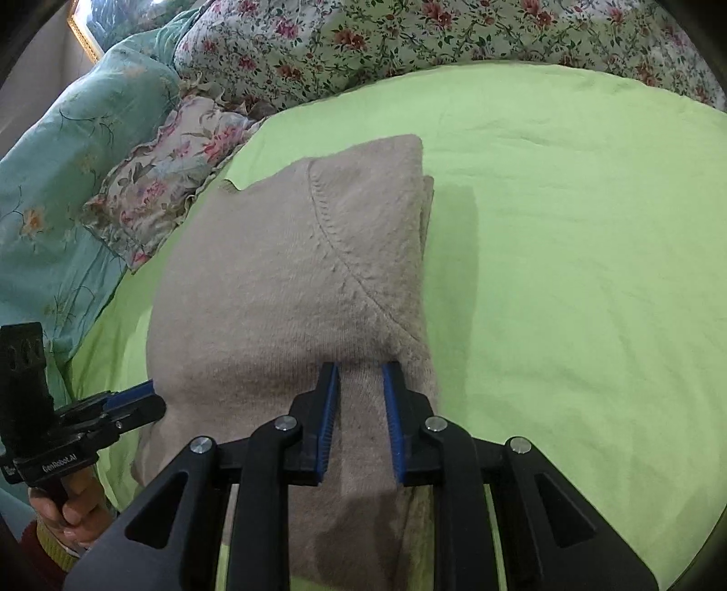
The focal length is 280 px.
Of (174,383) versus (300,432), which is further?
(174,383)

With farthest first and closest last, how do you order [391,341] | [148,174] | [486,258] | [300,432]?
[148,174] > [486,258] > [391,341] > [300,432]

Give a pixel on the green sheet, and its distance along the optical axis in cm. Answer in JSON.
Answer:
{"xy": [568, 227], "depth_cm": 14.0}

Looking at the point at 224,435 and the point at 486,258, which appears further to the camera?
the point at 486,258

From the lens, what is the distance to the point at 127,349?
0.302m

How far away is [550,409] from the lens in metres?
0.101

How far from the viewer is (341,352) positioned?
4.60 inches

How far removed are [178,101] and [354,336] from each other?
0.723m

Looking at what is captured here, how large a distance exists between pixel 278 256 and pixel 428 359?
99 millimetres

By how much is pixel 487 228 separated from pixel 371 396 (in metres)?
0.131

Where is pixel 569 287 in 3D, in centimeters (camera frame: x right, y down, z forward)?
(11.8, -0.8, 12.5)

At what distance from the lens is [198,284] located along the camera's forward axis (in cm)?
17.5

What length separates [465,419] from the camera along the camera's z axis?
0.388 feet

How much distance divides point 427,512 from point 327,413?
0.061m

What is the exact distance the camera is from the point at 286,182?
0.208 meters

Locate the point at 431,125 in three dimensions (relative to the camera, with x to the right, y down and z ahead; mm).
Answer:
(77, -185, 246)

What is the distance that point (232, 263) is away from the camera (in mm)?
171

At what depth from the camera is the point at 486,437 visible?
0.359 ft
